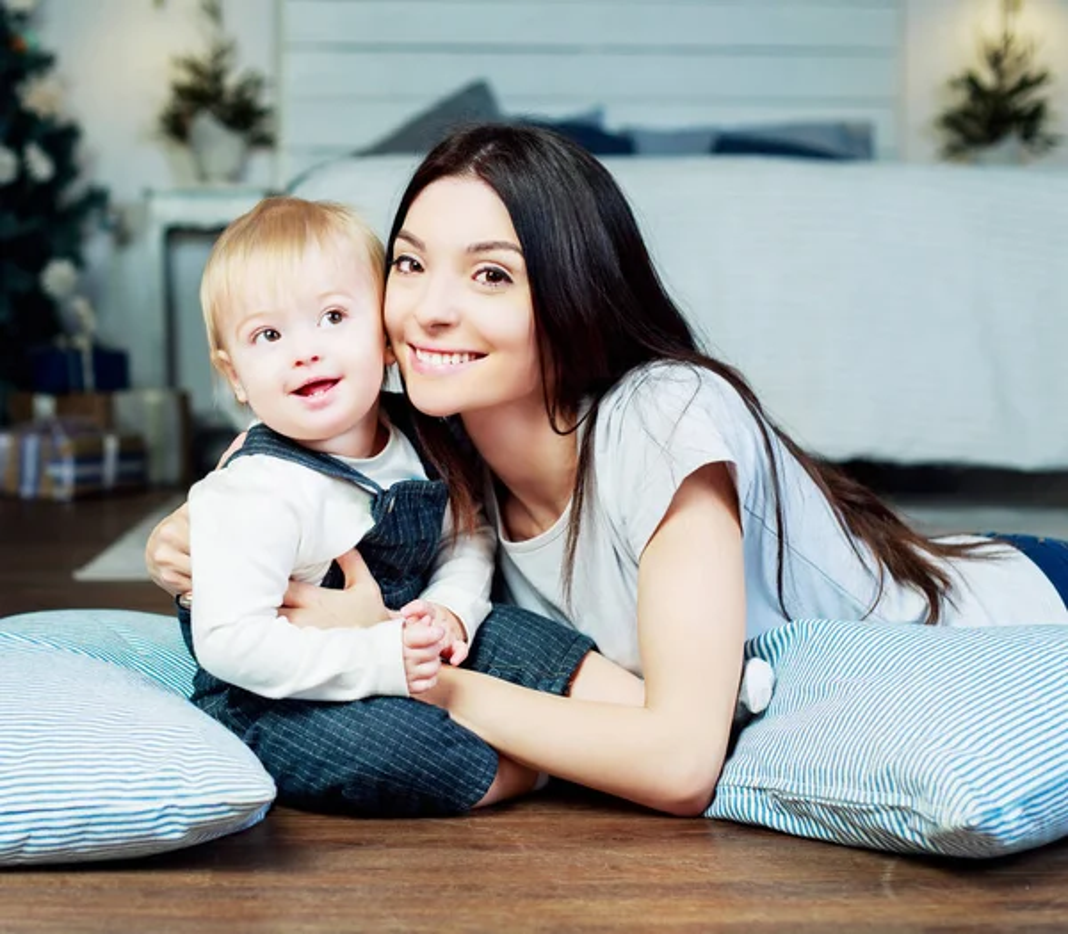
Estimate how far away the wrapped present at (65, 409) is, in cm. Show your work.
Endpoints: (7, 409), (113, 411)
Physical size ≈ 33.9 cm
Size in the image = √((113 - 7)² + (411 - 409)²) = 106 px
Focal length ≈ 1440 px
Distance = focal length × physical size / size in the image = 1440 × 33.9 / 106 = 460.5 cm
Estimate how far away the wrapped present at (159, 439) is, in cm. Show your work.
Endpoints: (155, 387), (155, 485)
Physical size ≈ 31.8 cm
Size in the image = 485 - 387 = 98 px
Distance = focal length × physical size / size in the image = 1440 × 31.8 / 98 = 467.3 cm
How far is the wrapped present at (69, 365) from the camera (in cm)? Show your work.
Endpoints: (27, 370), (129, 367)
Physical size ≈ 33.3 cm
Size in the image = √((129 - 27)² + (370 - 367)²) = 102 px
Distance = focal length × physical size / size in the image = 1440 × 33.3 / 102 = 470.1 cm
